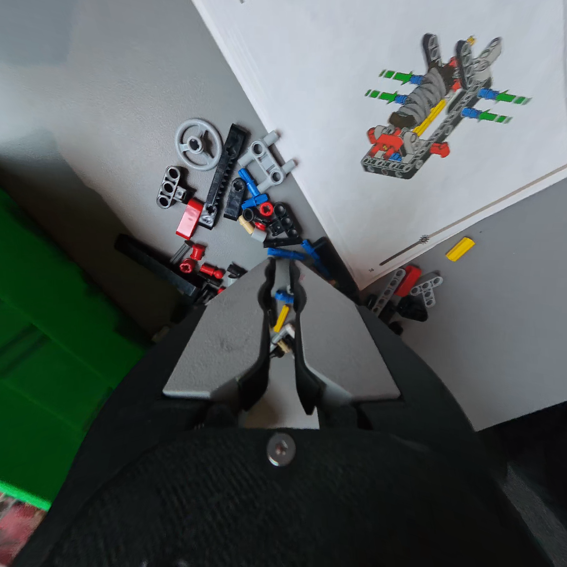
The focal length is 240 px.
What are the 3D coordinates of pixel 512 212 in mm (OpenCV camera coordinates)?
(151, -46, 156)

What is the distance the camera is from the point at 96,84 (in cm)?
11.1

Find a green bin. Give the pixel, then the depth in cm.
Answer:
(46, 337), 10.9 cm

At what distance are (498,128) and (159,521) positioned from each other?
0.683ft

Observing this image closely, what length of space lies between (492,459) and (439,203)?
39.4cm

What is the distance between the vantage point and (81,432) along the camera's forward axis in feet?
0.337

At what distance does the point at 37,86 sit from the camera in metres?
0.109

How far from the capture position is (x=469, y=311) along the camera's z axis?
19.1cm

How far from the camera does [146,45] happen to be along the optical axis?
0.349 ft

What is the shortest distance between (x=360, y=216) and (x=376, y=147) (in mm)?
37

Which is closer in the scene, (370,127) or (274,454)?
(274,454)

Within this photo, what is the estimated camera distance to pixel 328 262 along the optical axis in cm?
15.8

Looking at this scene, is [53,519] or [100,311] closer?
[53,519]

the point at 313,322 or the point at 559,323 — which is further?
the point at 559,323

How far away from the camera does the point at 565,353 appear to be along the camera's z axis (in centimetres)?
22.2

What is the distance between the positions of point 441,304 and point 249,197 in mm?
164

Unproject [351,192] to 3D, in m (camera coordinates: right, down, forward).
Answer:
(0.040, -0.054, 0.141)

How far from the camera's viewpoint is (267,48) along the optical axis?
0.359 ft
